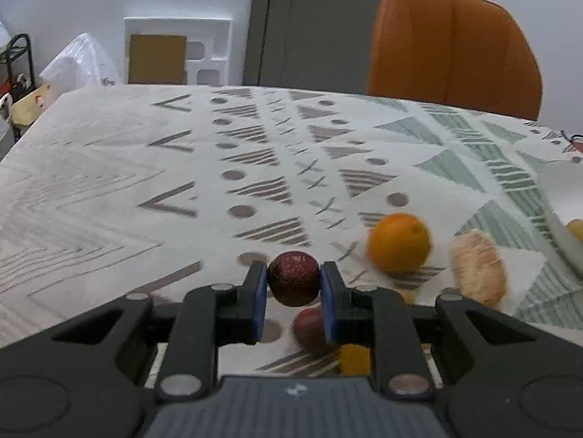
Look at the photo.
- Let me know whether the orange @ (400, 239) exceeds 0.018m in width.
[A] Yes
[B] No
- [A]
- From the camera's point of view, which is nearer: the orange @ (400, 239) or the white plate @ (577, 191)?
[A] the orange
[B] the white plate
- [A]
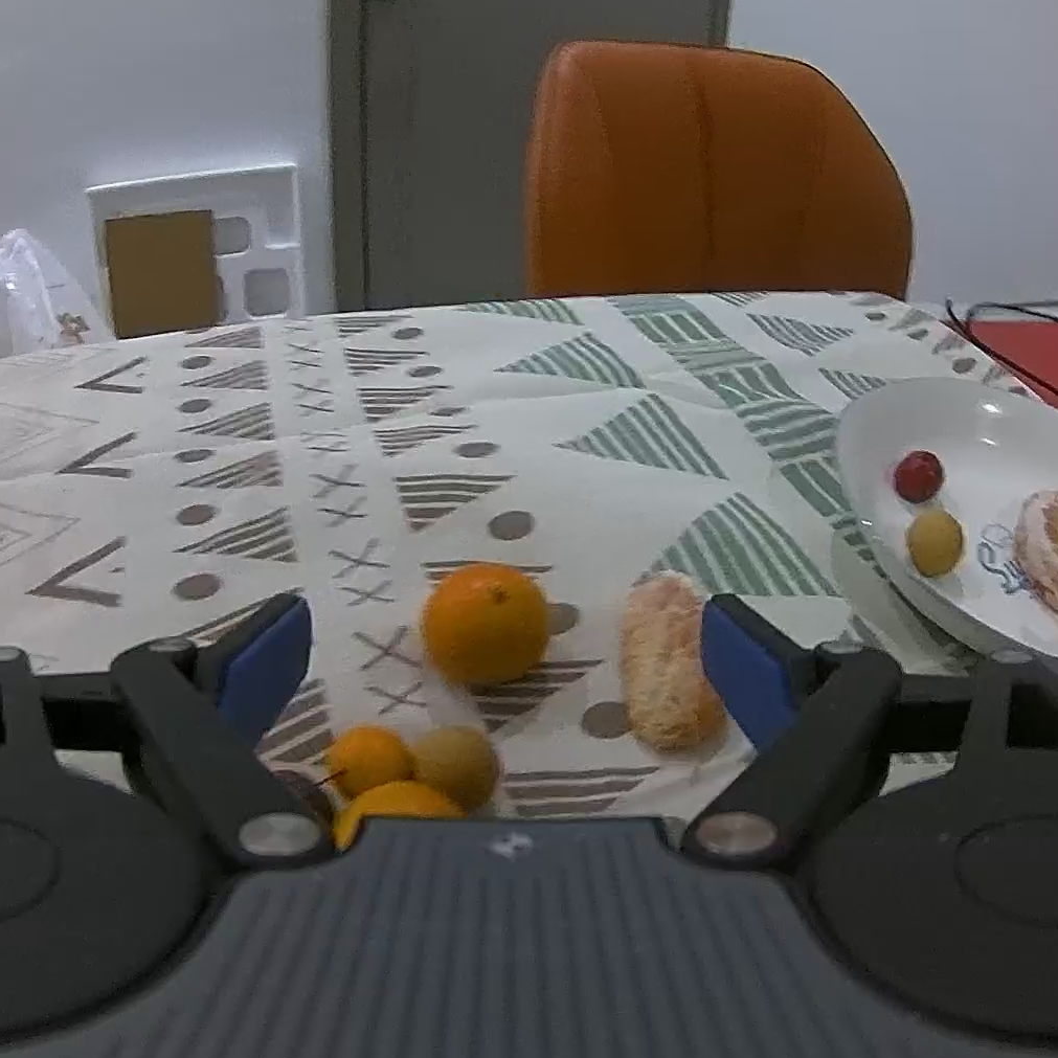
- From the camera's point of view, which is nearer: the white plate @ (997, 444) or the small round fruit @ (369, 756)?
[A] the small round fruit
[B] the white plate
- [A]
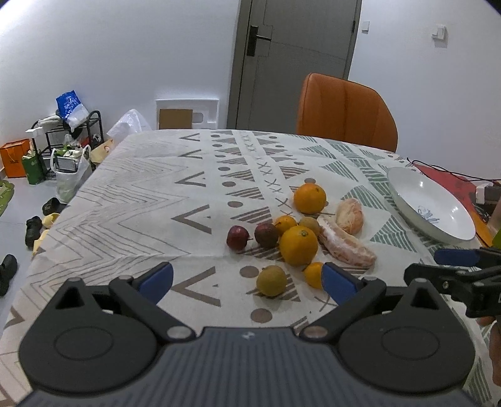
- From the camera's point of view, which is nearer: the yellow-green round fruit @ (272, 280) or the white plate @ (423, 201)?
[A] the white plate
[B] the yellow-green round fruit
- [B]
